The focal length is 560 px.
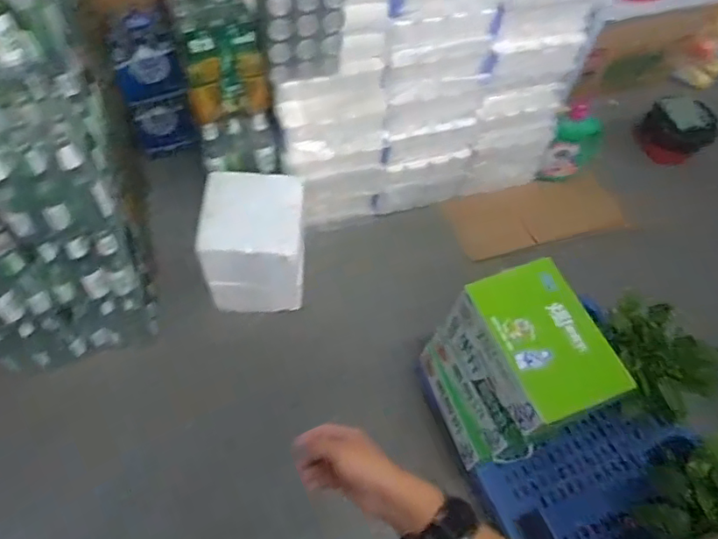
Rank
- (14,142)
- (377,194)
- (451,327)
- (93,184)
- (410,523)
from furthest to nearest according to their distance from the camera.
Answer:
(377,194), (451,327), (93,184), (14,142), (410,523)

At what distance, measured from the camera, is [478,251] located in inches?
85.05

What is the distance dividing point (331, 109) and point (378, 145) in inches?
8.62

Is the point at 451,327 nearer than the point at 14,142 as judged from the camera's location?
No

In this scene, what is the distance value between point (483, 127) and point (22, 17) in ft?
4.31

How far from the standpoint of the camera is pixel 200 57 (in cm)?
140.5

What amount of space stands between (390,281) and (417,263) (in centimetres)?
12.2

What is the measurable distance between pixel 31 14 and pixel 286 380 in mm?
1457

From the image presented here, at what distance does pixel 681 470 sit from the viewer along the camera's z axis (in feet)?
3.90

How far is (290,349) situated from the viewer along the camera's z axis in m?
2.10

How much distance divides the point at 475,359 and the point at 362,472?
0.80 meters

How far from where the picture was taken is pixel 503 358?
1.12 metres

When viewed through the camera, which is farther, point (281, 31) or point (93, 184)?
point (281, 31)

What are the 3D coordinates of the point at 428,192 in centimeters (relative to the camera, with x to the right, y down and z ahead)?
(24.9, -27.7, 200.9)

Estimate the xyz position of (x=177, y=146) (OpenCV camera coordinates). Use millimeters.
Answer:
(-698, -471, 2119)

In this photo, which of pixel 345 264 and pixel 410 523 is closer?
pixel 410 523

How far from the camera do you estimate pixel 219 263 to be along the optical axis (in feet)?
5.02

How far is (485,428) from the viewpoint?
1287mm

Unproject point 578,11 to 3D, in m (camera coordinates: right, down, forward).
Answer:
(0.617, -0.725, 1.580)

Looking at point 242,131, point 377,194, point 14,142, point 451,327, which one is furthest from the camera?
point 377,194

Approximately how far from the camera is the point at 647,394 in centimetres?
128.6

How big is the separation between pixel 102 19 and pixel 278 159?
0.70m

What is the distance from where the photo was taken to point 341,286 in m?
2.02
